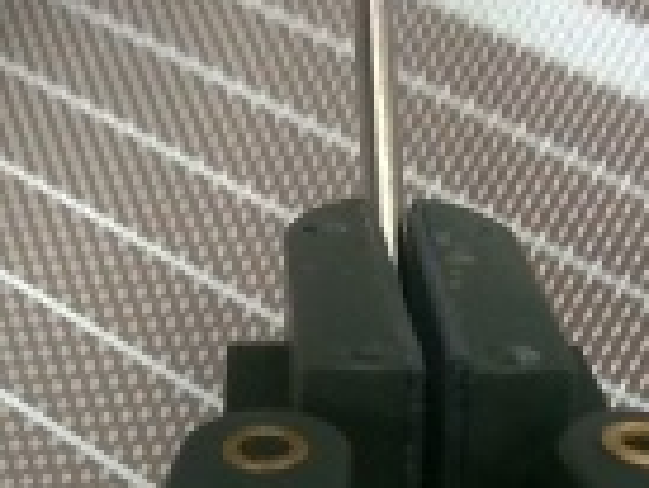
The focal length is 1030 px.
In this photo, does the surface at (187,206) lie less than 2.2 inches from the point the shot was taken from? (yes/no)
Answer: no
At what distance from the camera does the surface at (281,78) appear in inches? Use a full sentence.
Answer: The z-distance from the camera to the surface at (281,78) is 5.6 inches.
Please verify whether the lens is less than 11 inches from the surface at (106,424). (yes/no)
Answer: yes
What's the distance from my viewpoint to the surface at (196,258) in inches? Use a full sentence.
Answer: The image puts the surface at (196,258) at a depth of 5.2 inches.
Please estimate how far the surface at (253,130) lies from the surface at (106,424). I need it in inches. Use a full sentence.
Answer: The direct distance between the surface at (253,130) and the surface at (106,424) works out to 1.7 inches.
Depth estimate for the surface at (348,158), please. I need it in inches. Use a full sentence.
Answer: Along the camera's viewing axis, the surface at (348,158) is 5.3 inches out.
